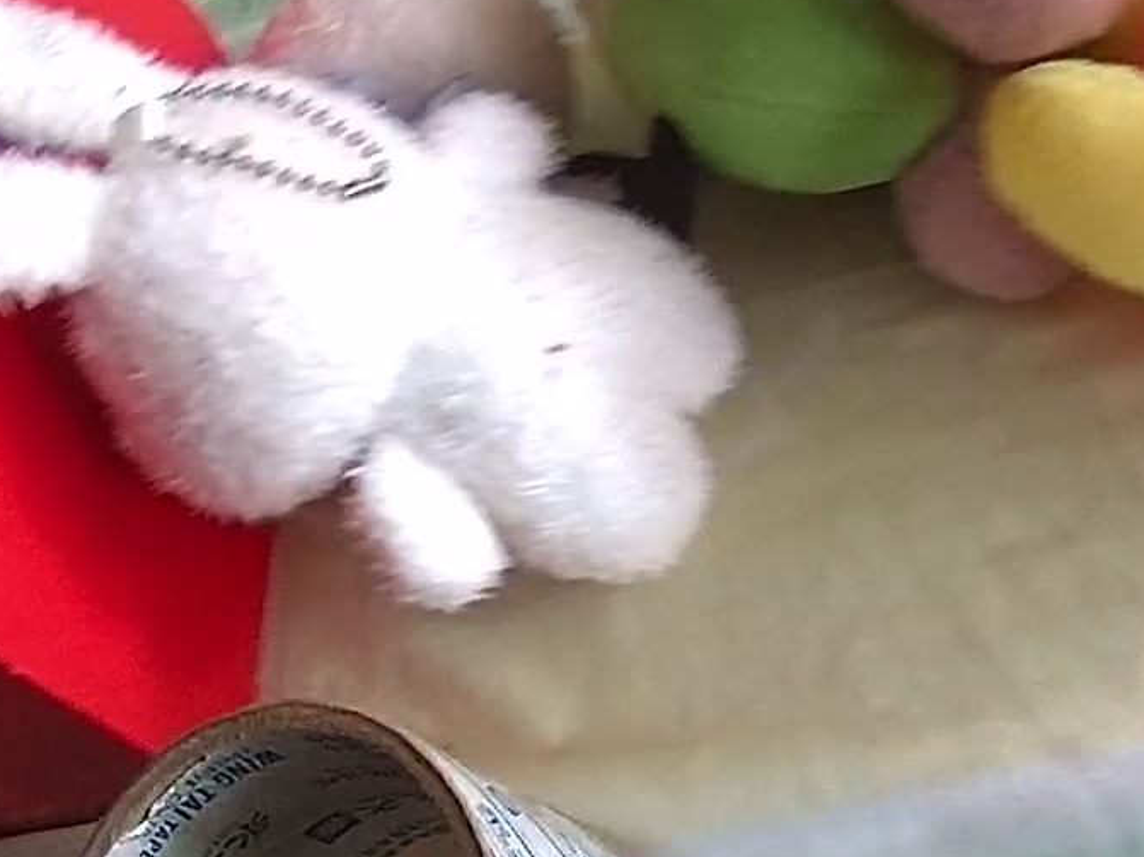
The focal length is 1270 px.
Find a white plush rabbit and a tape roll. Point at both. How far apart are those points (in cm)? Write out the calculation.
White plush rabbit: pixel (302, 288), depth ≈ 19.3 cm
Tape roll: pixel (294, 827), depth ≈ 17.7 cm
Difference across the image ≈ 8.1 cm
Depth difference = 19.3 - 17.7 = 1.6 cm
Total distance = sqrt(difference across the image^2 + depth difference^2) = sqrt(8.1^2 + 1.6^2) = 8.3 cm
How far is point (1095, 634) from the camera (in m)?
0.208
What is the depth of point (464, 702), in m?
0.258
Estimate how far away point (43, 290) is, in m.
0.189
